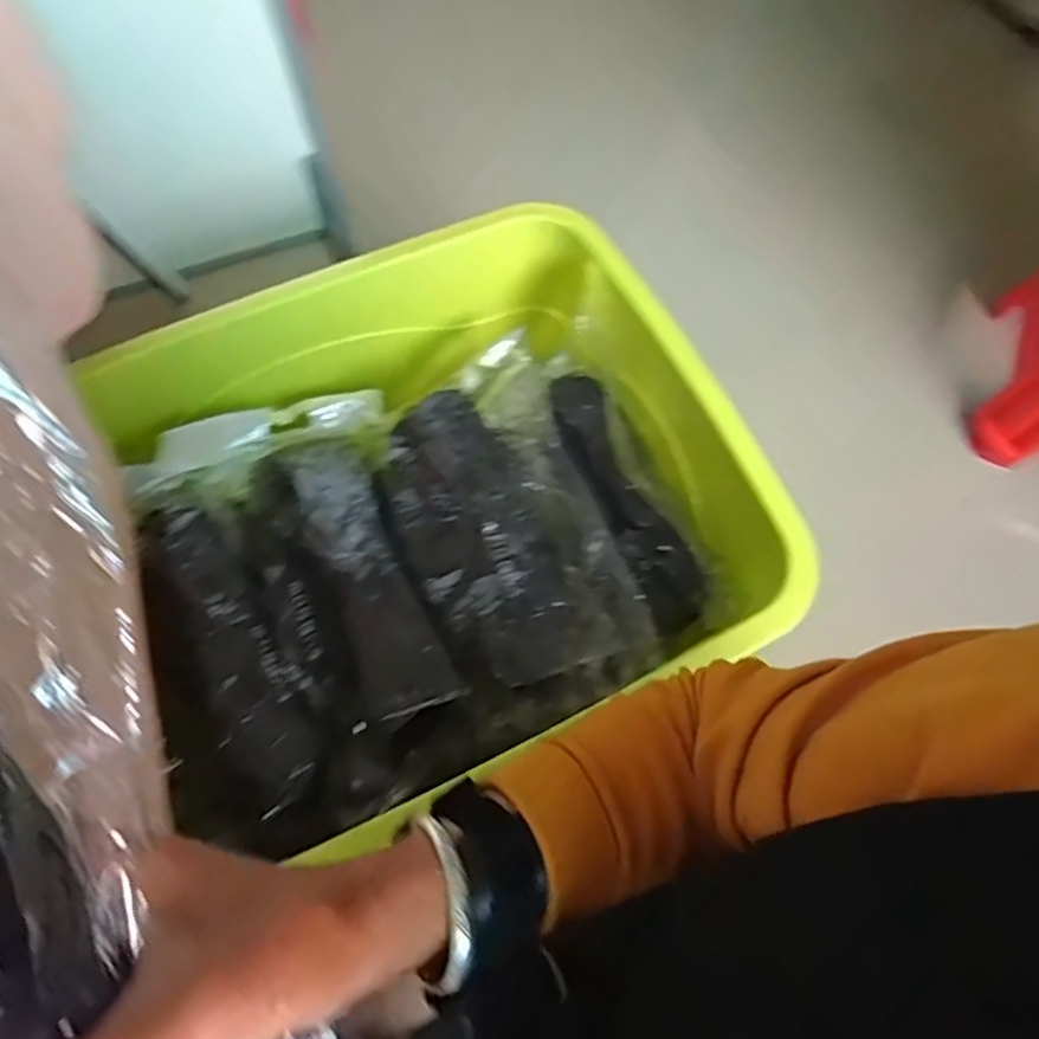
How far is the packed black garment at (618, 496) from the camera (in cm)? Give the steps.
Endpoints: (562, 376), (692, 627)
Actual size: about 31.6 cm
Apparent size = sqrt((692 - 562)^2 + (627 - 376)^2) = 283 px
Focal length: about 700 px
Distance from the camera = focal length * actual size / apparent size = 700 * 31.6 / 283 = 78.2 cm
